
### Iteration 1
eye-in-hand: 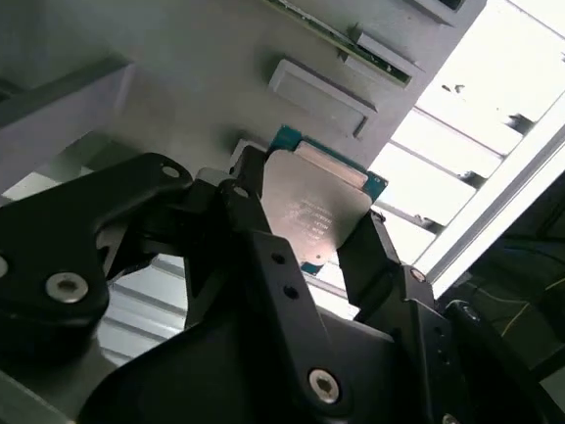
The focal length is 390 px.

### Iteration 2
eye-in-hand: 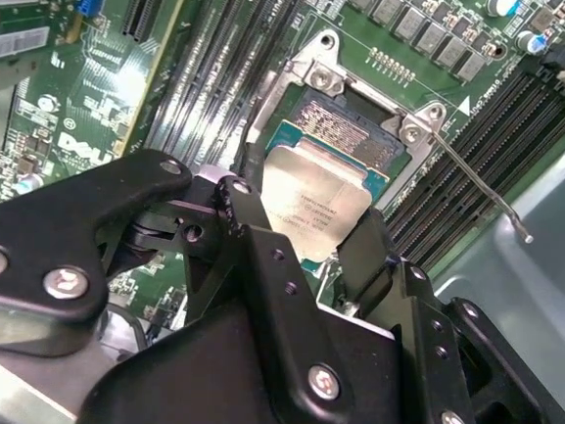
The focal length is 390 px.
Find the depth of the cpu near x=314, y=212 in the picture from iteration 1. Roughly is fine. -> approx. 14 centimetres
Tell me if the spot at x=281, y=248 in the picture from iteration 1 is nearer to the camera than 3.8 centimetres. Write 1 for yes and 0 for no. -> 0
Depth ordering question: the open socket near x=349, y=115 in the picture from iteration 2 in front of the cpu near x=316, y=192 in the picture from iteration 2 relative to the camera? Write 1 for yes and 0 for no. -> 0
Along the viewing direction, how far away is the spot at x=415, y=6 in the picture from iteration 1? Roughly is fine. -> approx. 18 centimetres
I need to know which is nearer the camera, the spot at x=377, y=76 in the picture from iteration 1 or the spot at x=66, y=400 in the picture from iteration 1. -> the spot at x=66, y=400 in the picture from iteration 1
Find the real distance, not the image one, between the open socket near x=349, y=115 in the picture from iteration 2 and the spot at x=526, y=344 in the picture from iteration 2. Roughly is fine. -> approx. 12 centimetres
